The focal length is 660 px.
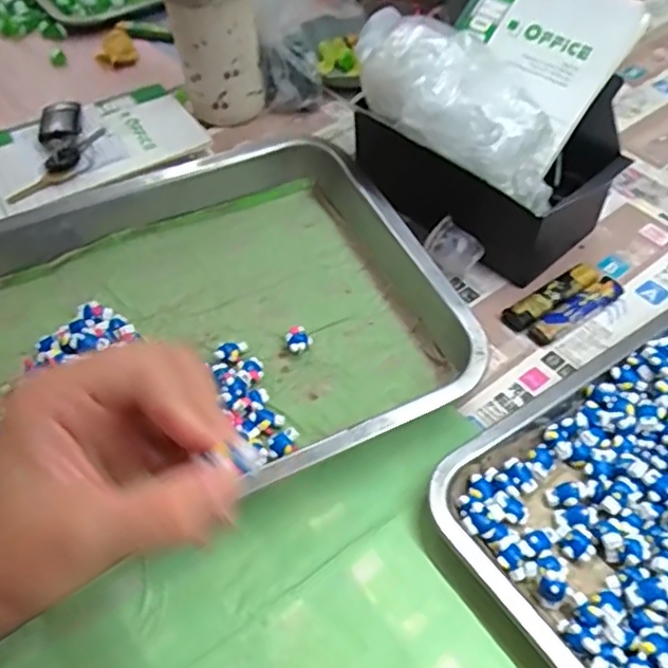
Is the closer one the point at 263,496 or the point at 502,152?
the point at 263,496

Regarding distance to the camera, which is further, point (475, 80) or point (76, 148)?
point (76, 148)

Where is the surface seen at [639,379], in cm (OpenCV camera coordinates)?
(19.2, 2.9, 40.1)

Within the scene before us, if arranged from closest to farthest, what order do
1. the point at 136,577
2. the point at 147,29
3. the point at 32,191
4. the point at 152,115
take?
the point at 136,577 < the point at 32,191 < the point at 152,115 < the point at 147,29

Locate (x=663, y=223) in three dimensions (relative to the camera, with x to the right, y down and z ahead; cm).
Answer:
(26.8, -9.0, 52.7)

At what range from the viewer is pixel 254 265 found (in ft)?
1.65

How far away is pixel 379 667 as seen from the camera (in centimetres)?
32.0

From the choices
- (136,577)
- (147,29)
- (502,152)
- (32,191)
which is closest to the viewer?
(136,577)

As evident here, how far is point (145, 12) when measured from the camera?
833 millimetres

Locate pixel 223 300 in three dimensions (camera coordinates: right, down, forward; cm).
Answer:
(-8.0, -2.4, 48.7)

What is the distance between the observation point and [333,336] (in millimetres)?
464

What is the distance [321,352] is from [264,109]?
0.29 metres

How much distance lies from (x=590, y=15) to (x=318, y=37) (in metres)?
0.29

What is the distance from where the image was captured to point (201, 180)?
0.53 m

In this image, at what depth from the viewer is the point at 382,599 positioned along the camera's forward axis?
0.34m

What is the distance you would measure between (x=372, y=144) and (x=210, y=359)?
0.23 meters

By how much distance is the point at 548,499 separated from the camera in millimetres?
368

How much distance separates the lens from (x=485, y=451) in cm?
37.8

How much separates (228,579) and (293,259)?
244mm

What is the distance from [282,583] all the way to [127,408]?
0.17 m

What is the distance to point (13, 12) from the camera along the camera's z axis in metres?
0.86

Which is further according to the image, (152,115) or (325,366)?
(152,115)

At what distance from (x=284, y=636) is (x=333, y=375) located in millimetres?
171
